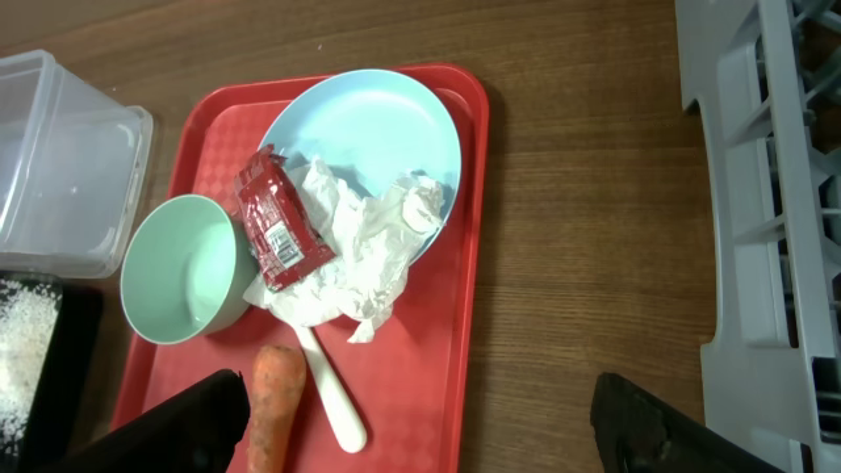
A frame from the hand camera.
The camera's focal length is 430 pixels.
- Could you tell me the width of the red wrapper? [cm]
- 4.7 cm
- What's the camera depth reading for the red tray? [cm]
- 30.3 cm
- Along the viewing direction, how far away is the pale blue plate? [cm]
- 35.8 cm
